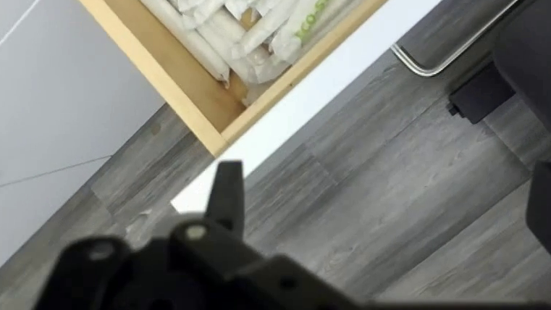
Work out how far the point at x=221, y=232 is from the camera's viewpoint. 0.118 m.
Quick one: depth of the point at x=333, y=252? 1.169 m.
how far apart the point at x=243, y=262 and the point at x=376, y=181 1.037 m.
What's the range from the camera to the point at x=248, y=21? 0.375 m.
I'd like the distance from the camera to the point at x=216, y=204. 0.130 m.
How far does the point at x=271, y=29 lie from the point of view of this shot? 0.363 m.
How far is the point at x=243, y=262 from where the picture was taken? 0.102 m.
